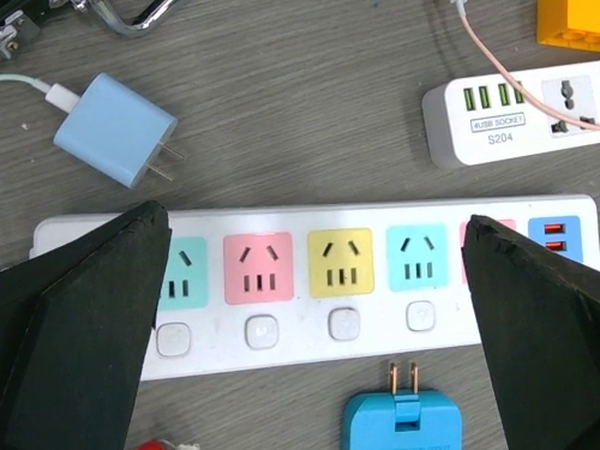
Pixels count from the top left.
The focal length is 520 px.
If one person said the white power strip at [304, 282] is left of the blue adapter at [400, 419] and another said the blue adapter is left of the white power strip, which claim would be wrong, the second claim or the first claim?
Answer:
The second claim
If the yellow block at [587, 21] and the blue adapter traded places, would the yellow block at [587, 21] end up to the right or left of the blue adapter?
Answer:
Left
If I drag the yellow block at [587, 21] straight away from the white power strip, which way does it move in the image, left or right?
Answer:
Right
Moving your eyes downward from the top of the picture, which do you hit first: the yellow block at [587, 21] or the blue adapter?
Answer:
The yellow block
